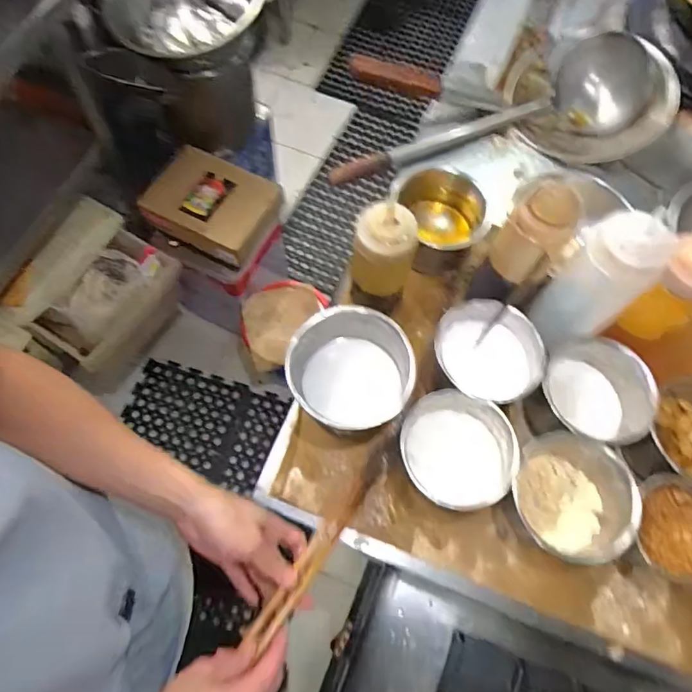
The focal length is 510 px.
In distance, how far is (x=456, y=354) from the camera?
60.7cm

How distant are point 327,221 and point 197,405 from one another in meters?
0.712

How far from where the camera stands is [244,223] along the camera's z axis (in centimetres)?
115.1

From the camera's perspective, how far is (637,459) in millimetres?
571

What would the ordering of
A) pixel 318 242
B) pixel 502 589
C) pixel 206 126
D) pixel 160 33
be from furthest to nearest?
pixel 318 242 → pixel 206 126 → pixel 160 33 → pixel 502 589

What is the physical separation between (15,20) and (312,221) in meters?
0.959

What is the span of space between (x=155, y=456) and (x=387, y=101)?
1736 mm

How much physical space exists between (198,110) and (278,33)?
86.8cm

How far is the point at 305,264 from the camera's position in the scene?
1601 mm

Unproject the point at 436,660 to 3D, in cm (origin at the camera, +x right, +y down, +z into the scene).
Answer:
(10.4, 36.0, 59.0)

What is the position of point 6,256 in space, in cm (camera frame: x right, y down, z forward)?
(-72.6, -19.1, 109.8)

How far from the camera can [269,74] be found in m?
1.759

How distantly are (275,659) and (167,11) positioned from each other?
119.6 centimetres

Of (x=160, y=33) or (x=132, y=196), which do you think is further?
(x=132, y=196)

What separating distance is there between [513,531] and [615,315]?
0.868ft

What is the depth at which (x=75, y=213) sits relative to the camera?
115.8 cm

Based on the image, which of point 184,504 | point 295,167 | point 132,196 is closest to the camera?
point 184,504

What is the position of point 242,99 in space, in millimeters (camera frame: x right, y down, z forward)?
(-252, -603, 1259)

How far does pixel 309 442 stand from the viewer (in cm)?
61.5

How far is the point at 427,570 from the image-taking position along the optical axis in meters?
0.581

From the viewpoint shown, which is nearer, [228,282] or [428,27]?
[228,282]

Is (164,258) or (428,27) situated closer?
(164,258)

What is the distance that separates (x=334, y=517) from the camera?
0.587 meters
